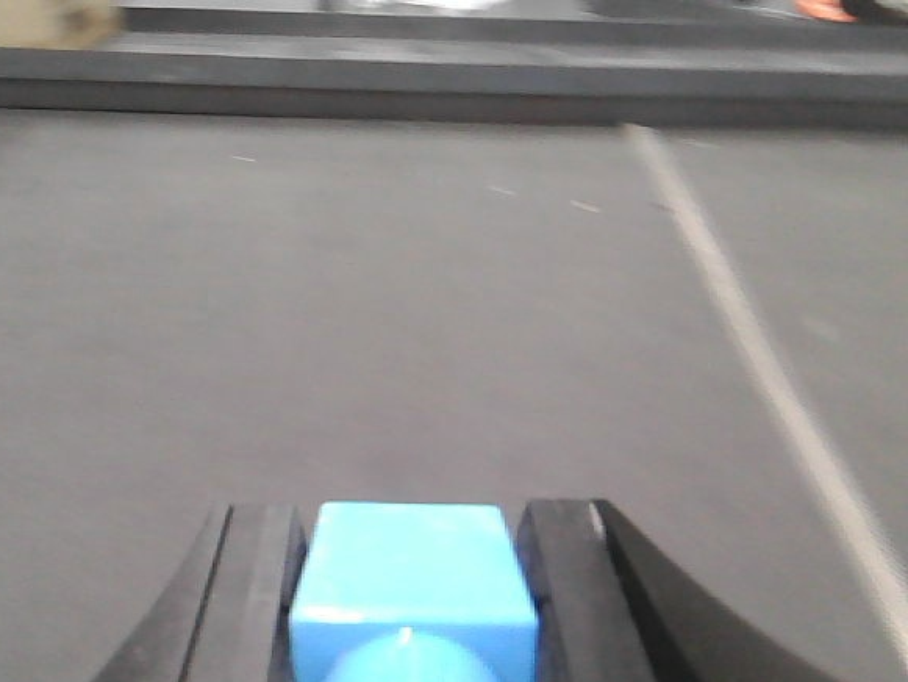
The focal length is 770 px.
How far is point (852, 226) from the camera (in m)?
0.860
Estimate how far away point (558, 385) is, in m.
0.646
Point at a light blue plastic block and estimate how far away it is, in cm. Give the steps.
Location: (413, 617)
Opposite edges: (291, 619), (536, 629)
Size in the image = √((536 − 291)² + (629 − 619)²) = 245 px
True size ≈ 2.8 cm
Distance from the camera = focal length × true size ÷ size in the image = 770 × 2.8 ÷ 245 = 8.8 cm
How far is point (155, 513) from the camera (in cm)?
52.8
